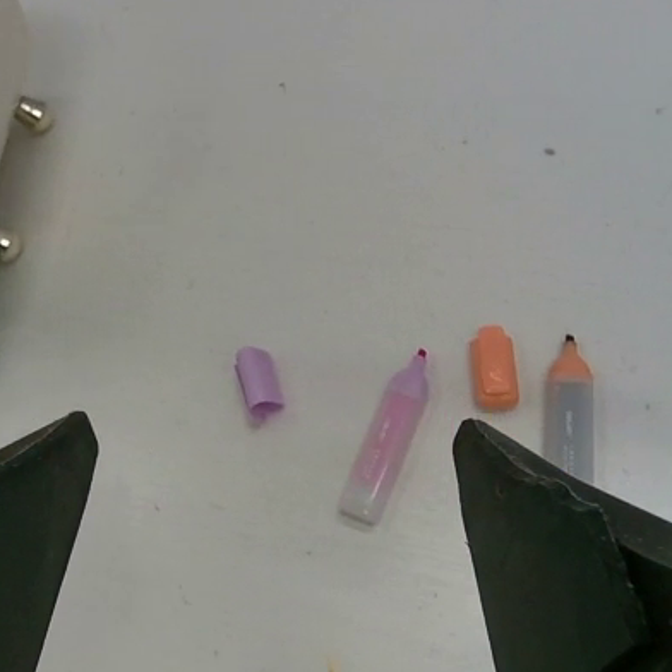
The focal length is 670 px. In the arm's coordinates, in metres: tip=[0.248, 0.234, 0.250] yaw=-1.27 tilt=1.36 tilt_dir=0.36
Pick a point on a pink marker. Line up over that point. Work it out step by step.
Pink marker: at (378, 463)
Where the gripper would land: (400, 584)
Gap right in the picture ≈ -0.007 m
Gap up in the picture ≈ 0.062 m
Picture right, in the arm's axes = (cos(yaw), sin(yaw)) = (cos(-1.27), sin(-1.27)) = (0.296, -0.955)
Picture up, in the arm's axes = (-sin(yaw), cos(yaw)) = (0.955, 0.296)
Move = gap right × picture right + gap up × picture up = -0.007 × (0.296, -0.955) + 0.062 × (0.955, 0.296) = (0.057, 0.025) m
New position = tip + move = (0.248, 0.234) + (0.057, 0.025) = (0.305, 0.259) m
Length of the move = √(0.057² + 0.025²) = 0.062 m
Lined up before the move (within 0.02 m)? 0.062 ≥ 0.02, so no
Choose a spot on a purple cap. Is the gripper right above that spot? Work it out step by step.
Purple cap: at (256, 369)
Where the gripper would land: (400, 584)
Gap right in the picture ≈ -0.076 m
Gap up in the picture ≈ 0.121 m
Picture right, in the arm's axes = (cos(yaw), sin(yaw)) = (cos(-1.27), sin(-1.27)) = (0.296, -0.955)
Picture up, in the arm's axes = (-sin(yaw), cos(yaw)) = (0.955, 0.296)
Move = gap right × picture right + gap up × picture up = -0.076 × (0.296, -0.955) + 0.121 × (0.955, 0.296) = (0.093, 0.108) m
New position = tip + move = (0.248, 0.234) + (0.093, 0.108) = (0.341, 0.342) m
Length of the move = √(0.093² + 0.108²) = 0.143 m
Lined up (within 0.02 m)? 0.143 ≥ 0.02, so no
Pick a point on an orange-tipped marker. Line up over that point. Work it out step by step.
Orange-tipped marker: at (568, 393)
Where the gripper would land: (400, 584)
Gap right in the picture ≈ 0.097 m
Gap up in the picture ≈ 0.092 m
Picture right, in the arm's axes = (cos(yaw), sin(yaw)) = (cos(-1.27), sin(-1.27)) = (0.296, -0.955)
Picture up, in the arm's axes = (-sin(yaw), cos(yaw)) = (0.955, 0.296)
Move = gap right × picture right + gap up × picture up = 0.097 × (0.296, -0.955) + 0.092 × (0.955, 0.296) = (0.117, -0.065) m
New position = tip + move = (0.248, 0.234) + (0.117, -0.065) = (0.365, 0.169) m
Length of the move = √(0.117² + (-0.065)²) = 0.134 m
Lined up before the move (within 0.02 m)? 0.134 ≥ 0.02, so no
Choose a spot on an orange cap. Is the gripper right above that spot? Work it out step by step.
Orange cap: at (492, 347)
Where the gripper would land: (400, 584)
Gap right in the picture ≈ 0.061 m
Gap up in the picture ≈ 0.121 m
Picture right, in the arm's axes = (cos(yaw), sin(yaw)) = (cos(-1.27), sin(-1.27)) = (0.296, -0.955)
Picture up, in the arm's axes = (-sin(yaw), cos(yaw)) = (0.955, 0.296)
Move = gap right × picture right + gap up × picture up = 0.061 × (0.296, -0.955) + 0.121 × (0.955, 0.296) = (0.134, -0.022) m
New position = tip + move = (0.248, 0.234) + (0.134, -0.022) = (0.382, 0.212) m
Length of the move = √(0.134² + (-0.022)²) = 0.136 m
Lined up (within 0.02 m)? 0.136 ≥ 0.02, so no
